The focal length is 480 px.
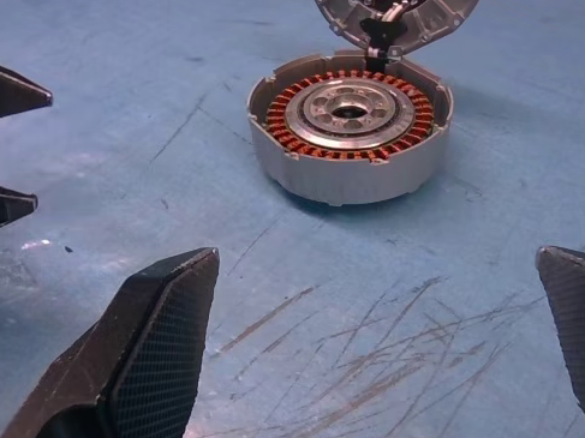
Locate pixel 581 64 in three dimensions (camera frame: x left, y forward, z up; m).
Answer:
(-0.185, 0.287, 0.099)

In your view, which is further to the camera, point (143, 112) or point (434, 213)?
point (143, 112)

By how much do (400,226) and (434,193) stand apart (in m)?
0.026

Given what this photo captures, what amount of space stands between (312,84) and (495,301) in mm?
136

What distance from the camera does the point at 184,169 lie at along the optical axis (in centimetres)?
24.8

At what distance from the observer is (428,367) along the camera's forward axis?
0.541 ft

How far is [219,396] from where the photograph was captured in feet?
0.545

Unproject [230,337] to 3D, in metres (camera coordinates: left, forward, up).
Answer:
(0.023, 0.180, -0.044)

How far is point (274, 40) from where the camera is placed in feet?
1.105

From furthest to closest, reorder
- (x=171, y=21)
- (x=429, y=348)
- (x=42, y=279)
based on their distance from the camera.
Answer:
(x=171, y=21) > (x=42, y=279) > (x=429, y=348)

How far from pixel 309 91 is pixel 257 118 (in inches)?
1.18

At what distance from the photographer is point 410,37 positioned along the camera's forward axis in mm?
232

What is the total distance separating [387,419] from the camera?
0.155m

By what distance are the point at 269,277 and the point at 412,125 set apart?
0.310 feet

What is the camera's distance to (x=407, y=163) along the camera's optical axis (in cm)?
20.0

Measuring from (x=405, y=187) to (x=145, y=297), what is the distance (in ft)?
0.493

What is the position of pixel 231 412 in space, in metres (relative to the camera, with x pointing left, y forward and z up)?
(0.020, 0.162, -0.065)

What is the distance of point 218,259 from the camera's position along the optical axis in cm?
10.6

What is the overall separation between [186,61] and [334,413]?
0.252m

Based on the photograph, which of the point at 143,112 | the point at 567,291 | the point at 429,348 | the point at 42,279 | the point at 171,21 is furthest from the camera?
the point at 171,21

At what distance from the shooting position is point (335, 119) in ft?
0.721

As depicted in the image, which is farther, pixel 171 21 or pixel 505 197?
pixel 171 21

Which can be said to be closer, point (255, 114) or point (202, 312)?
point (202, 312)
